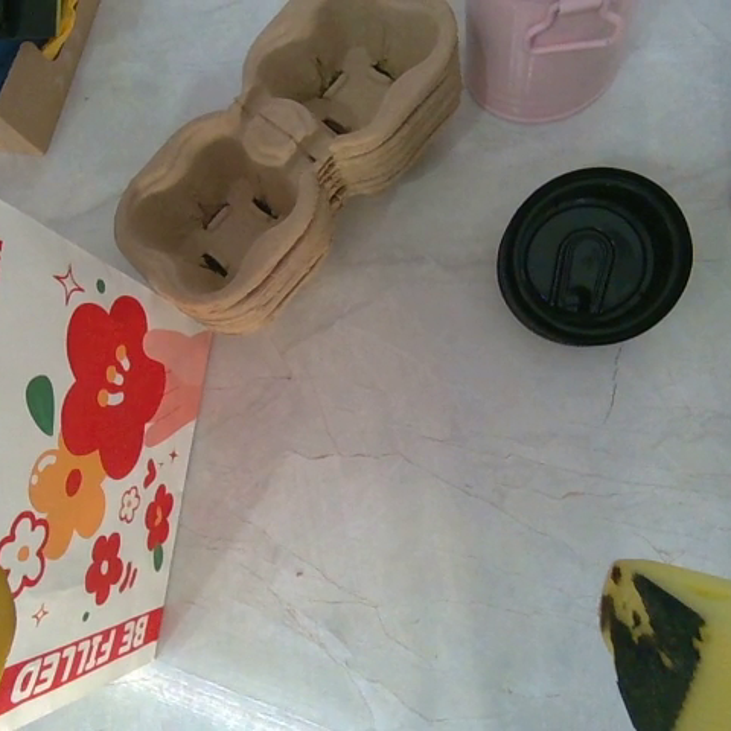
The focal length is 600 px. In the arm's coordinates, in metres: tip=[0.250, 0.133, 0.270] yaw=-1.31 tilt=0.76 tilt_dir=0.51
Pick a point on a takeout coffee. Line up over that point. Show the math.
Takeout coffee: at (593, 253)
Going straight down, the gripper lands at: (413, 550)
Gap right in the picture: about 0.107 m
Gap up in the picture: about 0.152 m
Picture right, in the arm's axes = (cos(yaw), sin(yaw)) = (cos(-1.31), sin(-1.31)) = (0.258, -0.966)
Picture up, in the arm's axes = (-sin(yaw), cos(yaw)) = (0.966, 0.258)
Move = gap right * picture right + gap up * picture up = 0.107 * (0.258, -0.966) + 0.152 * (0.966, 0.258) = (0.174, -0.064) m
Goal = tip + move = (0.250, 0.133) + (0.174, -0.064) = (0.424, 0.069) m
Length of the move = sqrt(0.174^2 + (-0.064)^2) = 0.185 m
Lined up before moving (within 0.02 m)? 0.185 >= 0.02, so no
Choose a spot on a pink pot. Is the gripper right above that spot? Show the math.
Pink pot: at (539, 52)
Going straight down, the gripper lands at: (413, 550)
Gap right in the picture: about 0.087 m
Gap up in the picture: about 0.252 m
Picture right, in the arm's axes = (cos(yaw), sin(yaw)) = (cos(-1.31), sin(-1.31)) = (0.258, -0.966)
Picture up, in the arm's axes = (-sin(yaw), cos(yaw)) = (0.966, 0.258)
Move = gap right * picture right + gap up * picture up = 0.087 * (0.258, -0.966) + 0.252 * (0.966, 0.258) = (0.266, -0.019) m
Goal = tip + move = (0.250, 0.133) + (0.266, -0.019) = (0.516, 0.114) m
Length of the move = sqrt(0.266^2 + (-0.019)^2) = 0.267 m
Lined up (within 0.02 m)? 0.267 >= 0.02, so no
